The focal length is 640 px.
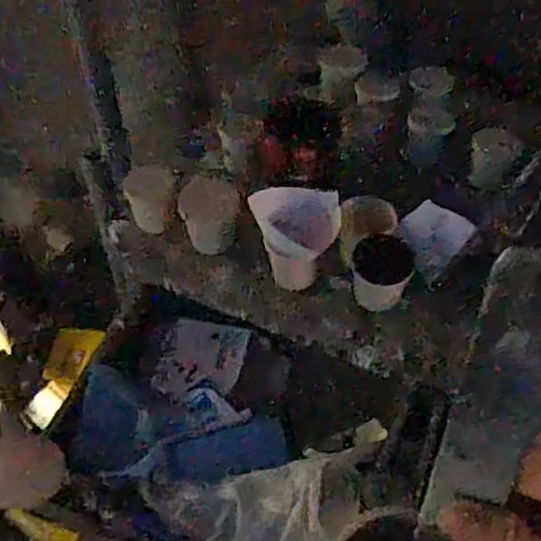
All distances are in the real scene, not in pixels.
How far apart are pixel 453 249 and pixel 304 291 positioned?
0.21 meters

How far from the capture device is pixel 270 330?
0.90 metres

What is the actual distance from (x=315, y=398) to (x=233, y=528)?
0.671 feet

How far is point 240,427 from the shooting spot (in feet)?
3.01

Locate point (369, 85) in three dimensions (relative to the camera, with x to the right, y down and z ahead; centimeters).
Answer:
(13.1, -24.5, 85.6)

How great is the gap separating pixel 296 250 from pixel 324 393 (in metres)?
0.20

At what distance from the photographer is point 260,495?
2.484 feet

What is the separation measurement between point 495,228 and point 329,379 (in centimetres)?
29.7

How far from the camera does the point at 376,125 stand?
862 millimetres

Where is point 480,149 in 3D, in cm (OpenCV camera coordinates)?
(27.2, -15.7, 83.2)

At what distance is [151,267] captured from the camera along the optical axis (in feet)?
3.07

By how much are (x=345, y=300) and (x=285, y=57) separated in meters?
0.33

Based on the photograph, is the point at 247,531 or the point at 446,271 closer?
the point at 247,531

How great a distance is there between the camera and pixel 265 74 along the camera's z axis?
871 millimetres

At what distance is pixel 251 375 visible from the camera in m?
0.93

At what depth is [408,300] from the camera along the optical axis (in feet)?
2.79

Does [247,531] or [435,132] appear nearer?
[247,531]

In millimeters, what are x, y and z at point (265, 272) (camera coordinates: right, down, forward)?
(-7, 3, 886)

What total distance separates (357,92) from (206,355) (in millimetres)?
427

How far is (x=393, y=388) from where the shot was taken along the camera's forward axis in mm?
840
